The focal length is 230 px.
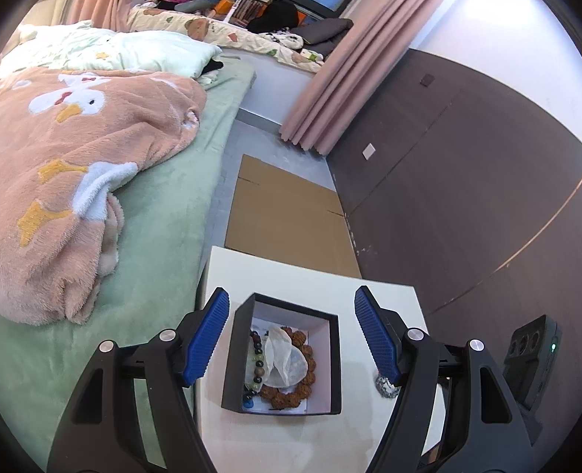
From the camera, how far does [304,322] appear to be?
0.253 meters

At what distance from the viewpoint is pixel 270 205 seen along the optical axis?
1128 millimetres

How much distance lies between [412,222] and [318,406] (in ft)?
3.050

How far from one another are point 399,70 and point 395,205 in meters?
1.060

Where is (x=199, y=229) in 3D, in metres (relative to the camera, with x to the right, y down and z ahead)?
(-0.130, -0.009, 0.305)

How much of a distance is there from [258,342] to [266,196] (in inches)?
38.93

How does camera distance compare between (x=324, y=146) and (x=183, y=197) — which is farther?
(x=324, y=146)

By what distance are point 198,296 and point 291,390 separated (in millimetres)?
158

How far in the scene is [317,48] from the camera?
125.6cm

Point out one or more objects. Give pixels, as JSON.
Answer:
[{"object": "brown bead bracelet", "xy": [293, 396]}, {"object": "multicoloured bead strand", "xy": [258, 360]}, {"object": "clear pouch", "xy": [281, 359]}]

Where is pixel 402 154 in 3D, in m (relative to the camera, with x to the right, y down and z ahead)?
(0.599, -0.435, 1.056)

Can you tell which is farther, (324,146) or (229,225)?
(324,146)

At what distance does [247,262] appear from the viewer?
0.304 m

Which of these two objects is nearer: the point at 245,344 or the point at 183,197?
the point at 245,344

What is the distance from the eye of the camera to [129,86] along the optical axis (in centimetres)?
26.1

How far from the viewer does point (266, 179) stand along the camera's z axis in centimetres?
124.2

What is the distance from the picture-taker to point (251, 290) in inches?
11.09

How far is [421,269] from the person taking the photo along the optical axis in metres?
0.824
